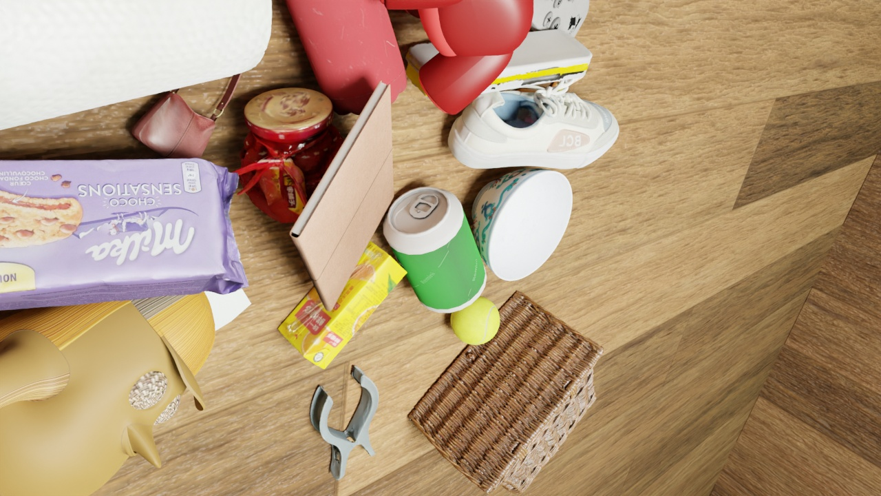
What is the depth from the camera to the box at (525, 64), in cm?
64.4
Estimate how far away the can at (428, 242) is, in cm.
70.7
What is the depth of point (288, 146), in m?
0.480
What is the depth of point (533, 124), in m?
0.665
